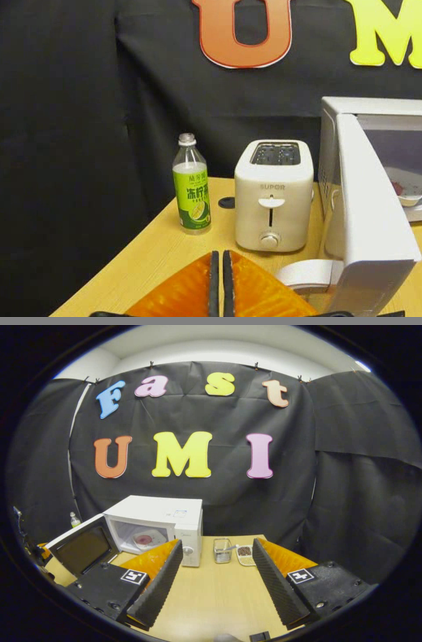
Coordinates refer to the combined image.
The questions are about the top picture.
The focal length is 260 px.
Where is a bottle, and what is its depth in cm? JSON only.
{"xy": [191, 185], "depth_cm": 40.1}
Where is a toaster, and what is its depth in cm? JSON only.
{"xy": [273, 195], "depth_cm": 34.3}
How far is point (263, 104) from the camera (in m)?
0.696
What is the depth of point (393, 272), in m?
0.083
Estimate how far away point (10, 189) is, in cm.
44.6
